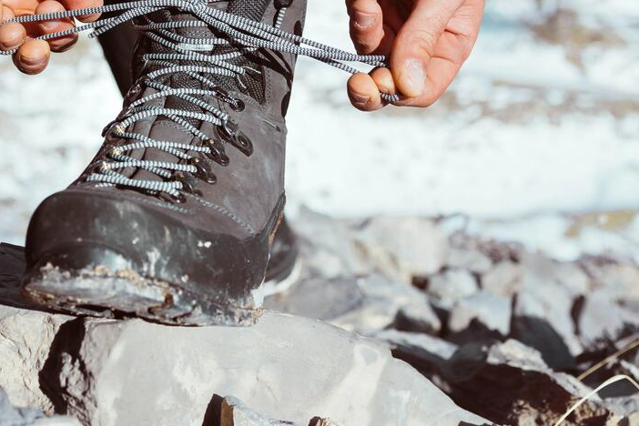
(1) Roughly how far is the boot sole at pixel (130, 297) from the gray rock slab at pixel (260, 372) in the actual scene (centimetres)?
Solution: 9.8 cm
